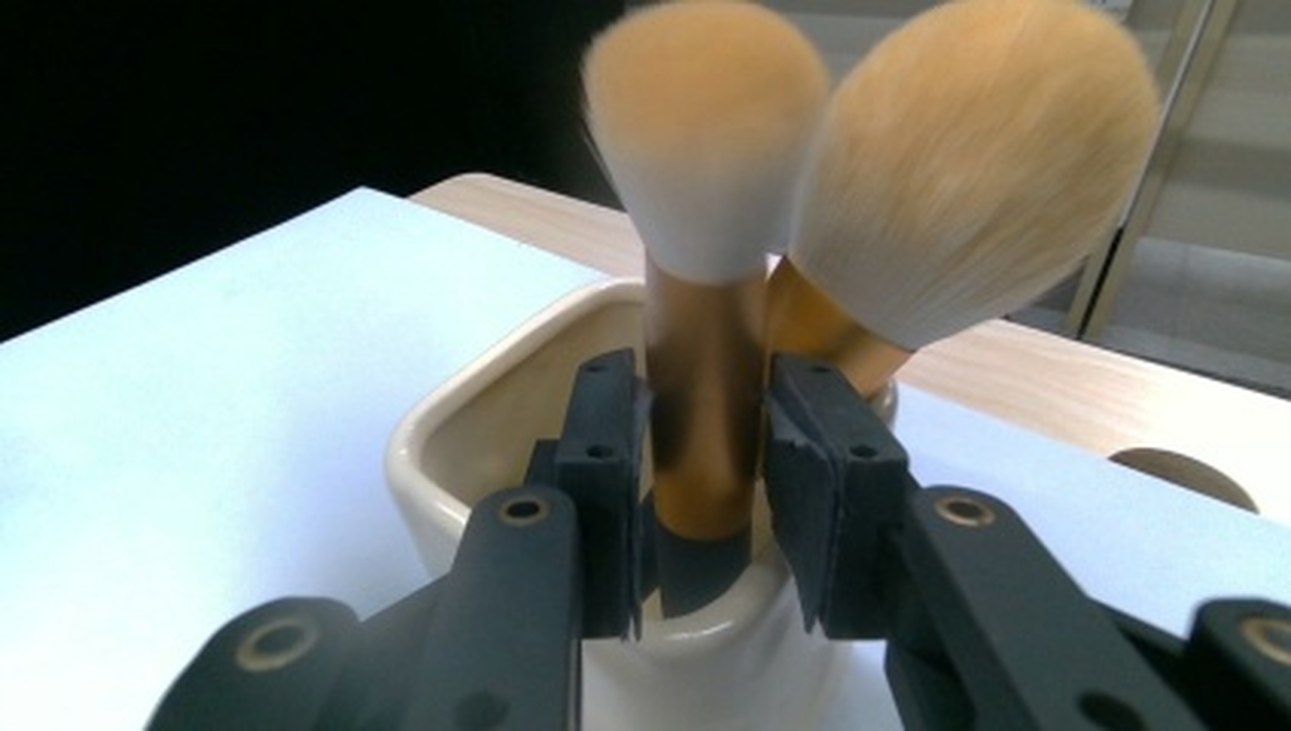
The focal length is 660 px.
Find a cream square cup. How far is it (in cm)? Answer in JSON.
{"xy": [723, 668], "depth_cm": 8.2}
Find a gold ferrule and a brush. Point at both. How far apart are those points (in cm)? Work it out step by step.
Gold ferrule: pixel (701, 315), depth ≈ 8.8 cm
Brush: pixel (988, 132), depth ≈ 8.7 cm
Gap across the image ≈ 4.5 cm
Depth gap = 8.8 - 8.7 = 0.1 cm
Distance = sqrt(gap across the image^2 + depth gap^2) = sqrt(4.5^2 + 0.1^2) = 4.5 cm
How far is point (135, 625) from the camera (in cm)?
22.7
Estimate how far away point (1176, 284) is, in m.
1.293
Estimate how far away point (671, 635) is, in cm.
7.8
